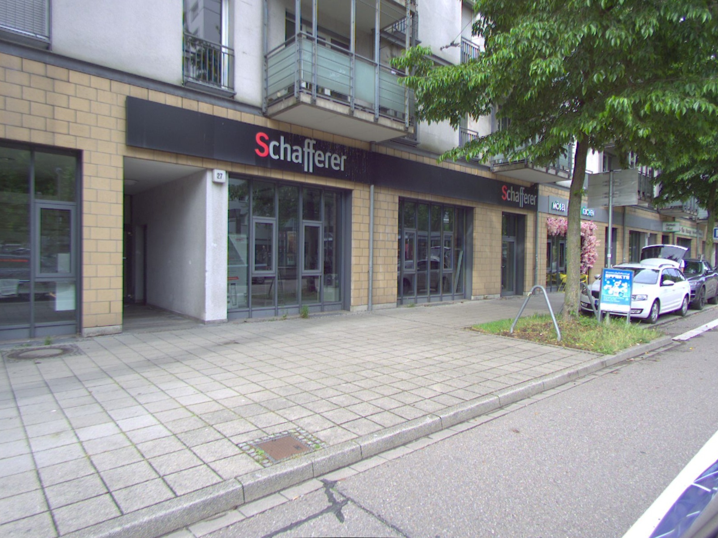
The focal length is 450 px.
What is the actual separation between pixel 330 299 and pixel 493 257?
231 inches

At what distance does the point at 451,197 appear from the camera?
1365cm

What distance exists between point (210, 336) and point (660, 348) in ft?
26.5

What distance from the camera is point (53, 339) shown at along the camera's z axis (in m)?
6.74

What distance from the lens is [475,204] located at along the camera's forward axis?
14.5m

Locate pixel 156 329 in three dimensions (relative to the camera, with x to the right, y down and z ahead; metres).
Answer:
(-3.68, 1.06, 8.00)

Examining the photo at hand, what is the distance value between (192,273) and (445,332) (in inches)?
207

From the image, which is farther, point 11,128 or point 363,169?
point 363,169

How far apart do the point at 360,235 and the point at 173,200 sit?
14.6 feet

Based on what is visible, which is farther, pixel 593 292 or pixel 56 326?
pixel 593 292

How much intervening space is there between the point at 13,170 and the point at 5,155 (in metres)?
1.66

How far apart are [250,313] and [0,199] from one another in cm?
546

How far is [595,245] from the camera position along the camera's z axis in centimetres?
2076

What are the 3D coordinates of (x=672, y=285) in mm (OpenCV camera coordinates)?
(8442, 435, 12267)

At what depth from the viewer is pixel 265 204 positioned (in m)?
17.0

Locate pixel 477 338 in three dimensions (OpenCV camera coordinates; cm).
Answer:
(210, 119, 801)

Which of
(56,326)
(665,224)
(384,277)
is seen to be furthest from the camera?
(665,224)

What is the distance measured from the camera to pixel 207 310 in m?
8.69

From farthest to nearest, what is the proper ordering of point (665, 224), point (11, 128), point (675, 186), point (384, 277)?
point (665, 224)
point (675, 186)
point (384, 277)
point (11, 128)

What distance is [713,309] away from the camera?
590 inches

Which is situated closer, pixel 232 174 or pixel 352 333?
pixel 352 333

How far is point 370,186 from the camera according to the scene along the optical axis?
1134cm

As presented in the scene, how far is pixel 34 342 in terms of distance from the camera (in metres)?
6.75
